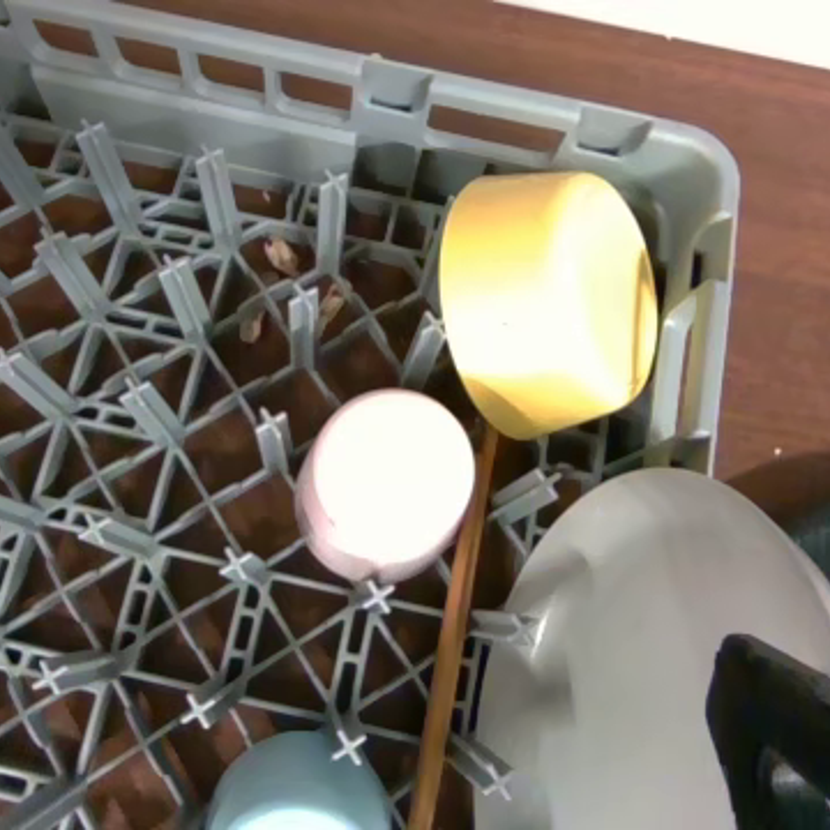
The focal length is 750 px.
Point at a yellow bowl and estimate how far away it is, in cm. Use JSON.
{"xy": [545, 300], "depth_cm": 28.2}
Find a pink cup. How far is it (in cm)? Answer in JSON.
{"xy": [388, 480], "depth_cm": 26.9}
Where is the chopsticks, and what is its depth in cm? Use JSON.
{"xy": [450, 623], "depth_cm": 33.2}
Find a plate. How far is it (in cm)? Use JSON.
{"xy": [669, 623], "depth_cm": 25.9}
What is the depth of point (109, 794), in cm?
32.8
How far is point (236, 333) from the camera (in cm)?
38.5
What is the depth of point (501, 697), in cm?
33.5
